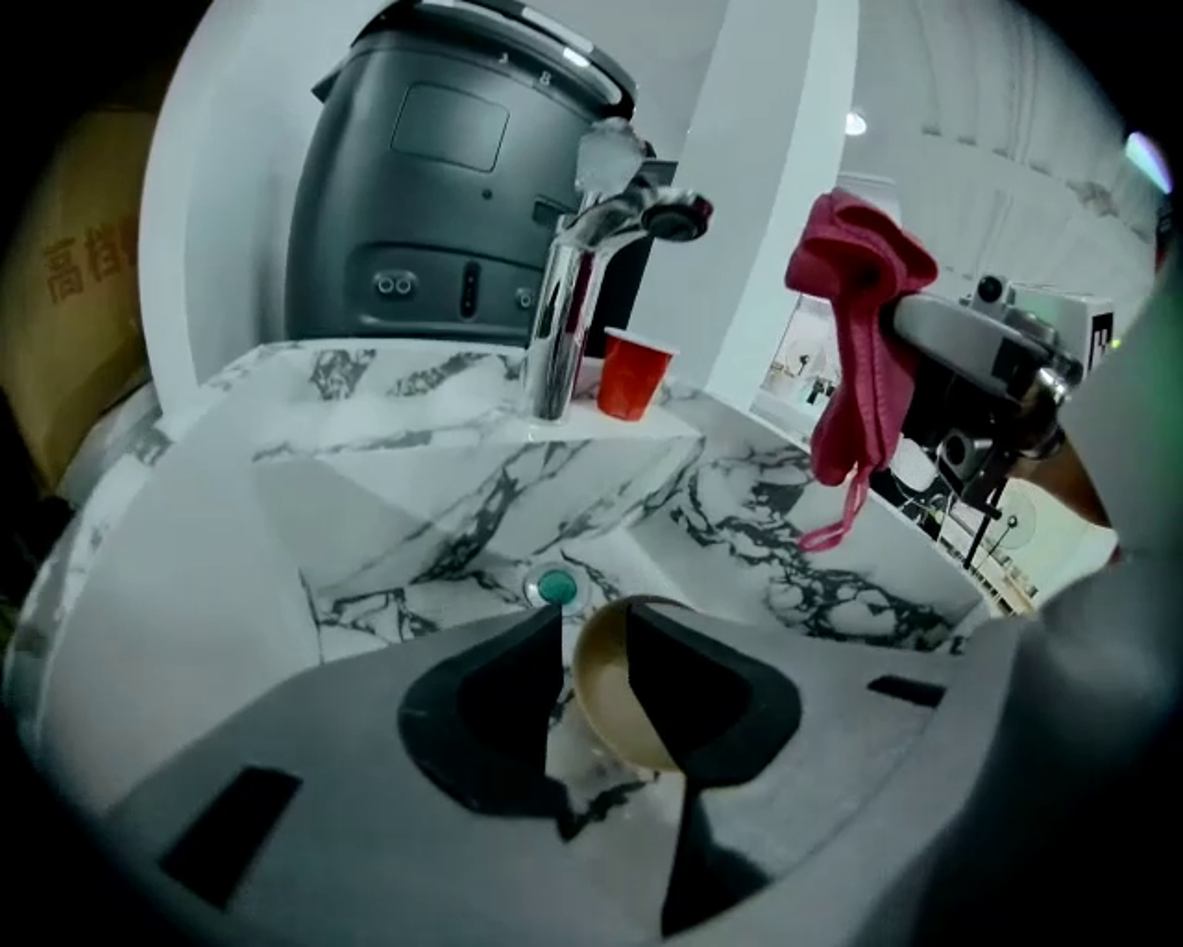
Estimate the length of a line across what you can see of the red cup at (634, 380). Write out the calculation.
True size: about 5.5 cm
Edge pixels: (601, 368), (656, 388)
Size in the image = sqrt((656 - 601)^2 + (388 - 368)^2) = 59 px
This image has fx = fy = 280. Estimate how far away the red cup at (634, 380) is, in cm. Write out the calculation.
Distance = focal length * true size / size in the image = 280 * 5.5 / 59 = 26.1 cm
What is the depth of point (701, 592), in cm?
27.6
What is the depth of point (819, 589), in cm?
22.4
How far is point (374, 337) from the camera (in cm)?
32.5
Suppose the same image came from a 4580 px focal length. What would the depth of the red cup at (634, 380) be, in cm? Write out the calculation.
Distance = focal length * true size / size in the image = 4580 * 5.5 / 59 = 426.9 cm
